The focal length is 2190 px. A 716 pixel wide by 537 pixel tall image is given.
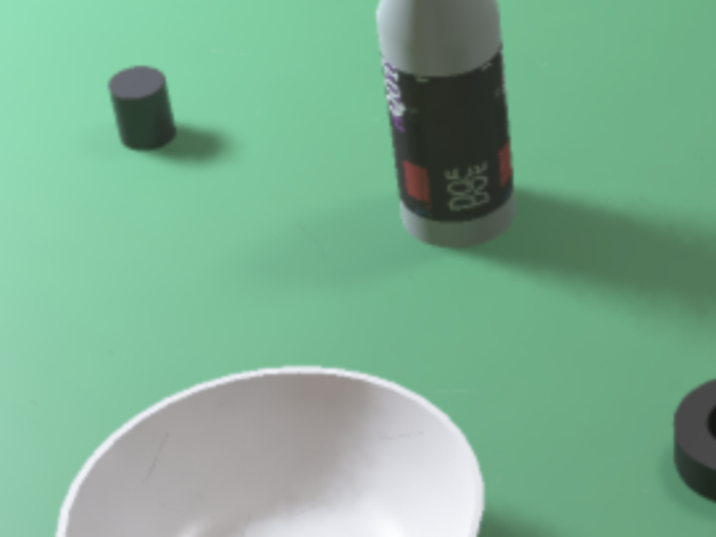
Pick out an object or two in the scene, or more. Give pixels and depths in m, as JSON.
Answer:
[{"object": "bottle", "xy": [446, 82], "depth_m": 0.955}, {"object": "bowl", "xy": [269, 522], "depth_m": 0.884}]

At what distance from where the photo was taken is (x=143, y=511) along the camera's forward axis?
876 mm

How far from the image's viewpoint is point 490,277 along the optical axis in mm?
994

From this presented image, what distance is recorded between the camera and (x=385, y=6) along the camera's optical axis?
0.95m

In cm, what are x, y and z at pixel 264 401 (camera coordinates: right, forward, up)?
(-3.7, 89.7, -5.4)

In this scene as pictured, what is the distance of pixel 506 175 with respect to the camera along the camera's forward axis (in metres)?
1.00

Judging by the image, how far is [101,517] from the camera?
861 mm

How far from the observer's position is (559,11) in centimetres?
115.6

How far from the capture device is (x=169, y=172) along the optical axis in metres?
1.08

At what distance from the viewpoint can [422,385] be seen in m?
0.94
